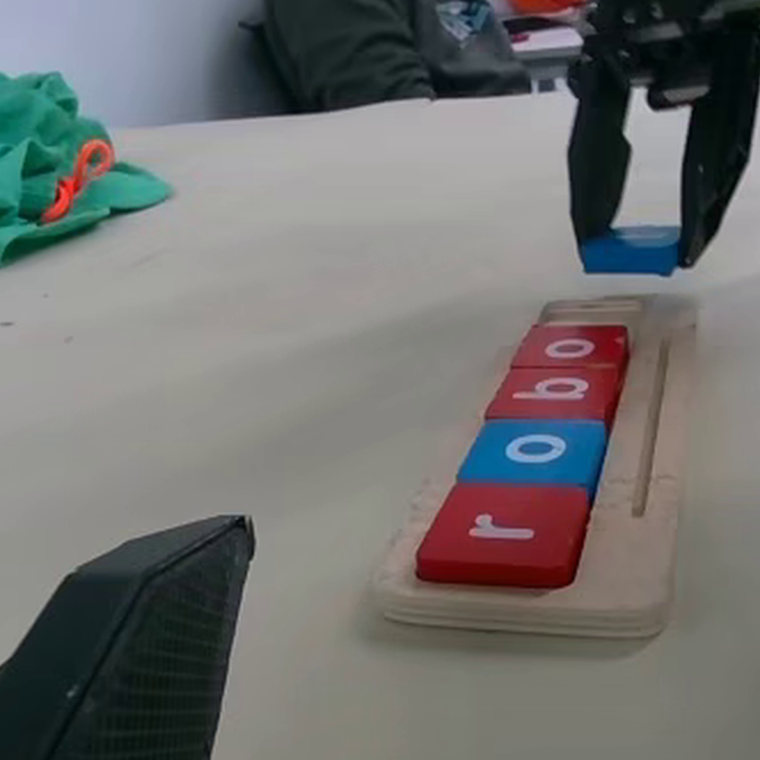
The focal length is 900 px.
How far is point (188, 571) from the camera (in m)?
0.08
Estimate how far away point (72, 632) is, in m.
0.07
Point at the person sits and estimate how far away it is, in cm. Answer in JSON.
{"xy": [383, 24], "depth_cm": 93.5}
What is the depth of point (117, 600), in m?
0.07
